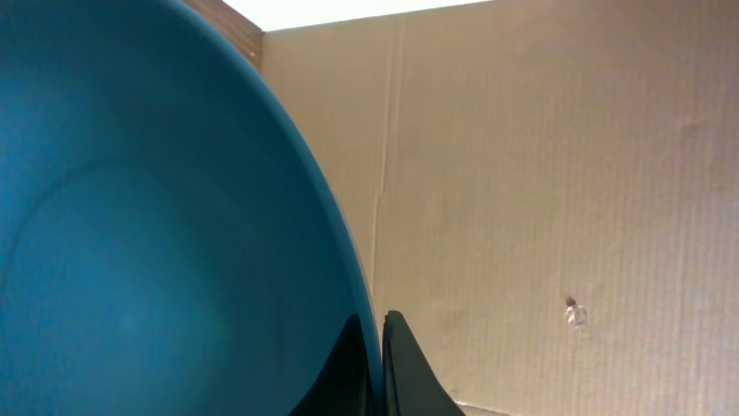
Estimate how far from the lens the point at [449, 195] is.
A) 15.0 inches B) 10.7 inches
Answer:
A) 15.0 inches
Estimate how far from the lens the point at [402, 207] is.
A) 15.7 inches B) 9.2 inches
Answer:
A) 15.7 inches
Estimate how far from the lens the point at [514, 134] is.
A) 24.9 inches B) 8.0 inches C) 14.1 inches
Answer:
C) 14.1 inches
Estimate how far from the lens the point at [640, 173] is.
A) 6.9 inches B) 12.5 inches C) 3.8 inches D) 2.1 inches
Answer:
B) 12.5 inches
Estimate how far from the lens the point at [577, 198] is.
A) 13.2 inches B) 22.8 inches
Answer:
A) 13.2 inches
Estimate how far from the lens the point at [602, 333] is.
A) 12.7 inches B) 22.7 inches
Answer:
A) 12.7 inches
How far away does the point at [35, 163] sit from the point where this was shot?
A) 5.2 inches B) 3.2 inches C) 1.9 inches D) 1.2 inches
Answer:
A) 5.2 inches
